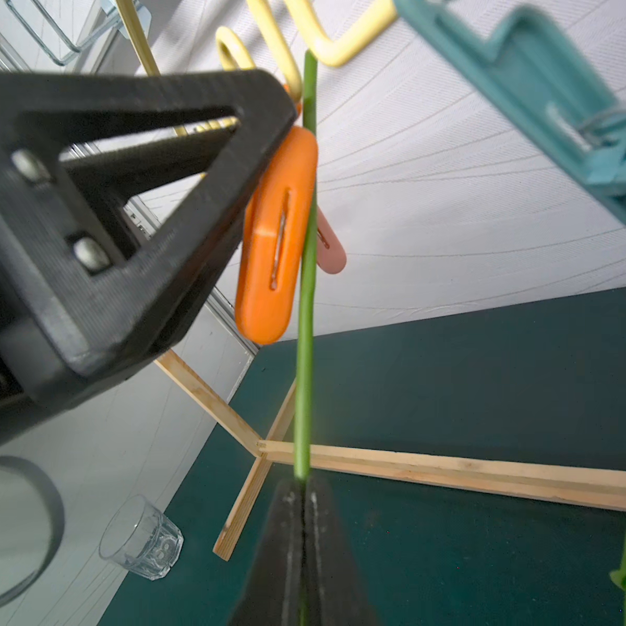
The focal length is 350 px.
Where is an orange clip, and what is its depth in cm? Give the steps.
Position in the image: (279, 207)
Opposite edges: (254, 341), (293, 127)
Size in the image = √((293 - 254)² + (341 - 127)²) = 218 px
Actual size ≈ 5.9 cm
Distance from the camera = focal length · actual size / size in the image = 350 · 5.9 / 218 = 9.5 cm
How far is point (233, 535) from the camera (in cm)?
47.9
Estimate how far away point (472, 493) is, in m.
0.357
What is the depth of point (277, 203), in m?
0.094
